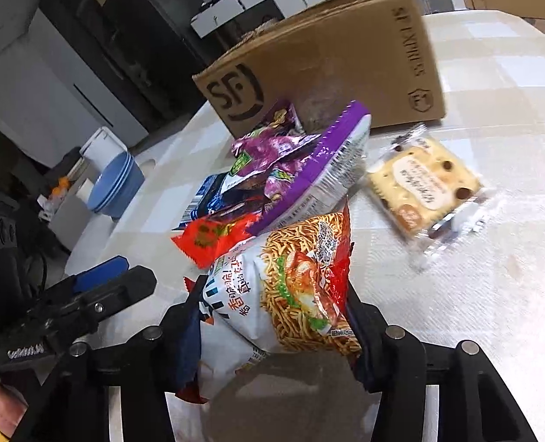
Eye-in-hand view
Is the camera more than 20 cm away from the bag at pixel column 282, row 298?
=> No
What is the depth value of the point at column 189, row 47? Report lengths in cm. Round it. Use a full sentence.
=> By my estimate, the point at column 189, row 47 is 178 cm from the camera.
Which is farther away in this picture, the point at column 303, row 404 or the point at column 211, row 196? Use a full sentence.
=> Of the two, the point at column 303, row 404 and the point at column 211, row 196, the farther is the point at column 211, row 196.
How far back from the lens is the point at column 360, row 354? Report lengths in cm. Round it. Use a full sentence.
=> The depth at the point at column 360, row 354 is 8 cm.
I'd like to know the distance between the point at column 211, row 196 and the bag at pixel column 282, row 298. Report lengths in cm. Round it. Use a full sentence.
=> The direct distance between the point at column 211, row 196 and the bag at pixel column 282, row 298 works out to 16 cm.
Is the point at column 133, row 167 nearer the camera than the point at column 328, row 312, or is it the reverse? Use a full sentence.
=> Comparing the point at column 133, row 167 with the point at column 328, row 312, the nearer to the camera is the point at column 328, row 312.
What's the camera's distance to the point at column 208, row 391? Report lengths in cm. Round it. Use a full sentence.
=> In camera coordinates, the point at column 208, row 391 has a depth of 9 cm.
